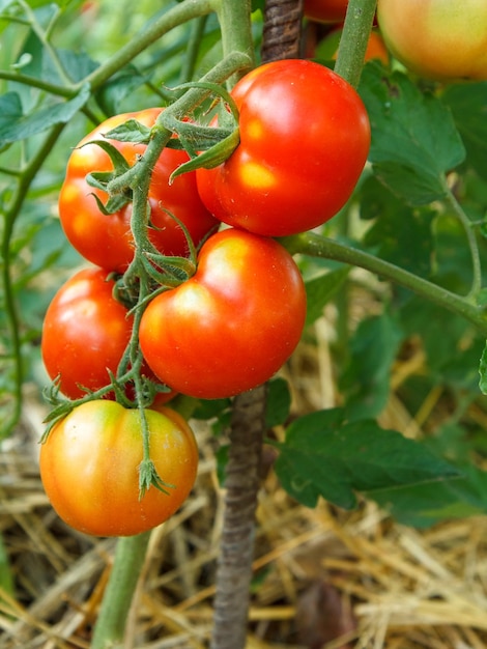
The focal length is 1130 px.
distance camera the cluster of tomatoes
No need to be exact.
Somewhere near 45 cm.

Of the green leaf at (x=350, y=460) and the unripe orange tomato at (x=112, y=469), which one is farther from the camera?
The green leaf is more distant.

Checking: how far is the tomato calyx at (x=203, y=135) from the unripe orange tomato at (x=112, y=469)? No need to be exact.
I get 14 cm.

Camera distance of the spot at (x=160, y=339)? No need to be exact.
It's roughly 46 cm from the lens.

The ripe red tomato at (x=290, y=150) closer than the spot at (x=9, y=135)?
Yep.

